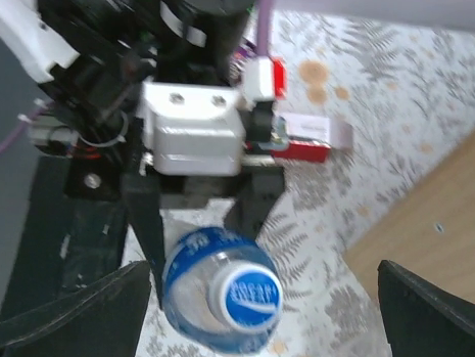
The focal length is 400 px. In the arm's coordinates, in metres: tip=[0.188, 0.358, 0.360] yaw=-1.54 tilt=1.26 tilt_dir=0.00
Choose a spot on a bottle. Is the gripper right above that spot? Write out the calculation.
Bottle: at (222, 291)
Where the gripper would land: (257, 287)
Error right in the picture ≈ -0.015 m
Error up in the picture ≈ -0.003 m
Picture right, in the arm's axes = (cos(yaw), sin(yaw)) = (cos(-1.54), sin(-1.54)) = (0.031, -1.000)
Picture up, in the arm's axes = (-sin(yaw), cos(yaw)) = (1.000, 0.031)
Move = error right · picture right + error up · picture up = -0.015 · (0.031, -1.000) + (-0.003) · (1.000, 0.031) = (-0.003, 0.015) m
Target = tip + move = (0.188, 0.358) + (-0.003, 0.015) = (0.185, 0.373) m
Length of the move = √((-0.003)² + 0.015²) = 0.015 m
Lined up (within 0.02 m)? 0.015 < 0.02, so yes
